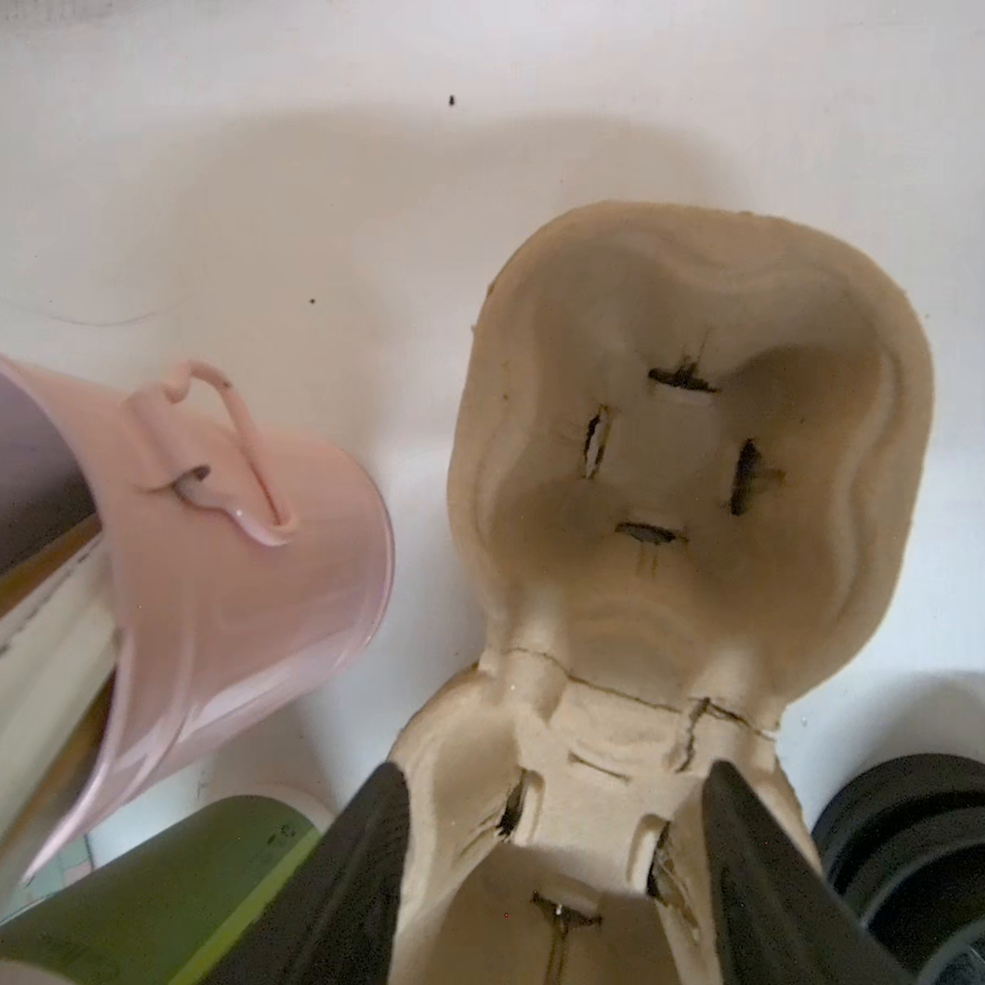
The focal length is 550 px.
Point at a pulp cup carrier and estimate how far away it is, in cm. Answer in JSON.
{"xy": [685, 478], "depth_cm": 16.9}
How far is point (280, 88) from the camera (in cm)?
21.6
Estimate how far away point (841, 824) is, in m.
0.173
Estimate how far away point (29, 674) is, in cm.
8.1
